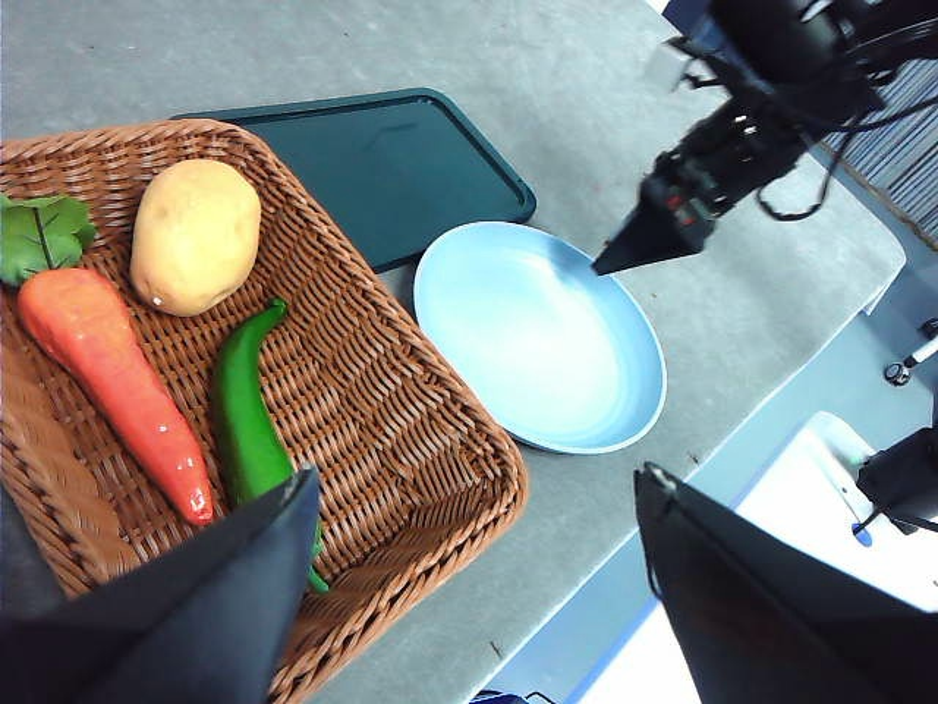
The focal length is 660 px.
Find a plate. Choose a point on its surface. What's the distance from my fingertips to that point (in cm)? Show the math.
Where the fingertips would meet: at (479, 487), depth ≈ 13.3 cm
Plate: at (586, 417), depth ≈ 46.7 cm
Forward = object depth − fingertip depth = 46.7 − 13.3 = 33.4 cm
Right of the fingertips ≈ 7.5 cm
Down from the fingertips ≈ 1.8 cm
Distance = √(forward² + right² + down²) = √(33.4² + 7.5² + 1.8²) = 34.3 cm
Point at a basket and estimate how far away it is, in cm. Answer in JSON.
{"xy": [396, 426], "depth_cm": 36.3}
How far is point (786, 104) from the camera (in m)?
0.396
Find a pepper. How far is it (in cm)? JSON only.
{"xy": [254, 434], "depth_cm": 31.0}
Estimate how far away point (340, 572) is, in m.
0.317
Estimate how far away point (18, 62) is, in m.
0.439
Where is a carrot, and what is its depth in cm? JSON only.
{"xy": [117, 390], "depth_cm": 29.3}
